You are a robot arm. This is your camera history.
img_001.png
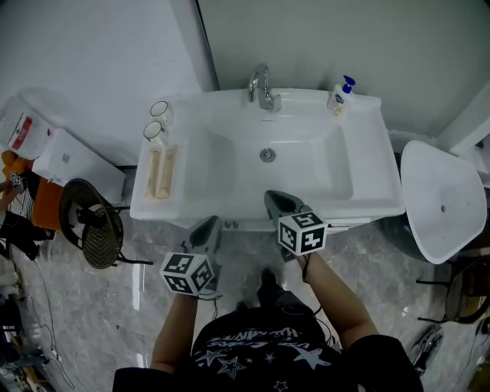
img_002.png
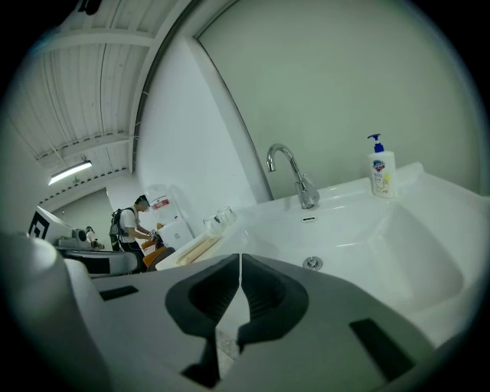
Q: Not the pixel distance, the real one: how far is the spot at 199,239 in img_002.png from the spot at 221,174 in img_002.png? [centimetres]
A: 39.1
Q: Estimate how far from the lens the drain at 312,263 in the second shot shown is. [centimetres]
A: 32.2
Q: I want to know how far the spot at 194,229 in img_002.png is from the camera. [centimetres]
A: 120.3
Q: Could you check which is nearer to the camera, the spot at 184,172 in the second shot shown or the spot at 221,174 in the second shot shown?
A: spot at 221,174 in the second shot shown
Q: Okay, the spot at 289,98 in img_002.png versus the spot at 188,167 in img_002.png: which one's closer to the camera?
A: spot at 289,98 in img_002.png
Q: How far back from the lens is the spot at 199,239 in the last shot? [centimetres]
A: 53.6
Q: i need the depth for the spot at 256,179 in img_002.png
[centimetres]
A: 65.6
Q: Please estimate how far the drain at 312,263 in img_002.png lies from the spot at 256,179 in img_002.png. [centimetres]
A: 49.0
